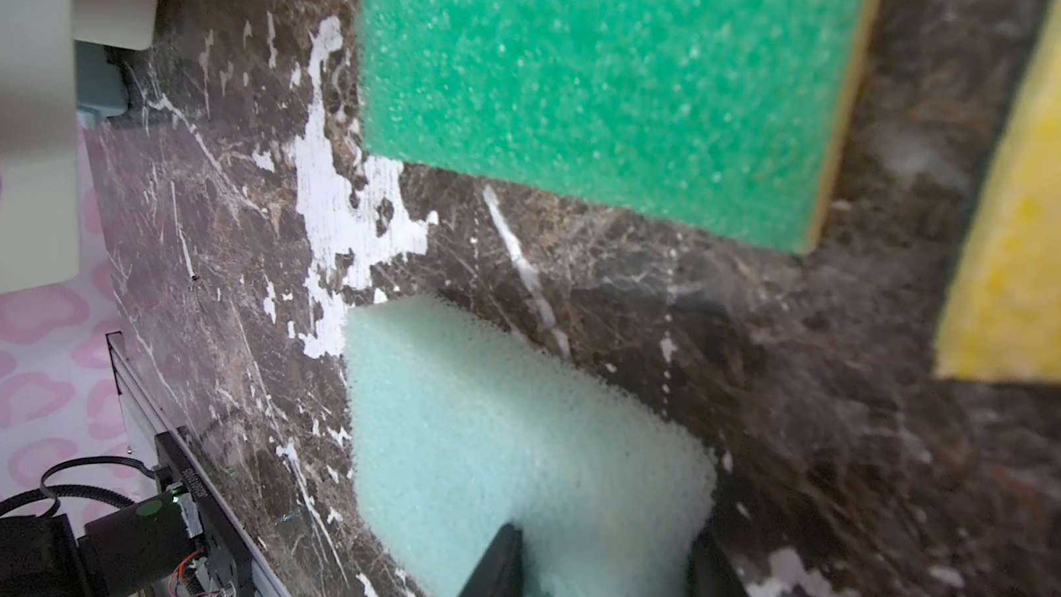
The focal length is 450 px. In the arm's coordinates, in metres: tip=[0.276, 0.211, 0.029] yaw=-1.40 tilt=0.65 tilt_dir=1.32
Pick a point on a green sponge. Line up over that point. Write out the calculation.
Green sponge: at (610, 48)
Going straight down, the gripper lands at: (601, 548)
Gap right in the picture ≈ 0.001 m
Gap up in the picture ≈ 0.091 m
Picture right, in the arm's axes = (cos(yaw), sin(yaw)) = (cos(-1.40), sin(-1.40)) = (0.170, -0.985)
Picture up, in the arm's axes = (-sin(yaw), cos(yaw)) = (0.985, 0.170)
Move = gap right × picture right + gap up × picture up = 0.001 × (0.170, -0.985) + 0.091 × (0.985, 0.170) = (0.090, 0.014) m
Goal = tip + move = (0.276, 0.211) + (0.090, 0.014) = (0.366, 0.225) m
Length of the move = √(0.090² + 0.014²) = 0.091 m
Lined up before moving (within 0.02 m)? 0.091 ≥ 0.02, so no
